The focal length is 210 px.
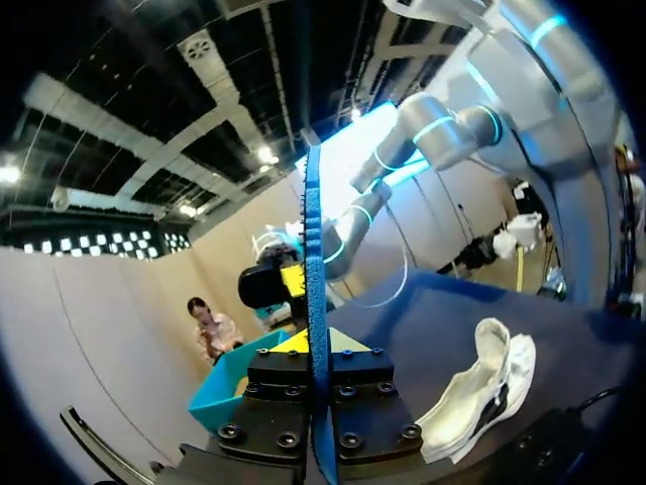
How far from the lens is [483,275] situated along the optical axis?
1.724m

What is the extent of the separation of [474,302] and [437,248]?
6.498 ft

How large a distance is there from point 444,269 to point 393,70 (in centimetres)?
510.4

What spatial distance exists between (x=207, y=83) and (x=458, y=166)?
4113 millimetres

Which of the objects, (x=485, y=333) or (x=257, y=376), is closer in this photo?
(x=257, y=376)

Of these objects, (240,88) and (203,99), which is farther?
(240,88)

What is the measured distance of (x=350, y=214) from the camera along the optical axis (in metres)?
0.610

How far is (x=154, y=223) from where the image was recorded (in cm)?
491.2

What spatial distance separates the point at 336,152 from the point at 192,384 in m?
2.486

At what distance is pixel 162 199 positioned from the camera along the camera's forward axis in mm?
4524

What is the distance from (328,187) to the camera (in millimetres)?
1831

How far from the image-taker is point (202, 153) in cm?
404.7

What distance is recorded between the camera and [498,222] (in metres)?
2.128

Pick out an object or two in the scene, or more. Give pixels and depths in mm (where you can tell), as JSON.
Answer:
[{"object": "shoe", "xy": [483, 395]}, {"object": "insole", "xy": [311, 254], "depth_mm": 89}]

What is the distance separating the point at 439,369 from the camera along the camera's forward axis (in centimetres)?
36.3

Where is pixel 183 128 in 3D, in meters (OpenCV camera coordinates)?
(-2.699, -2.325, 3.061)

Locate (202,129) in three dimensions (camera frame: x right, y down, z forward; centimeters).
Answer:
(-241.8, -240.0, 338.3)
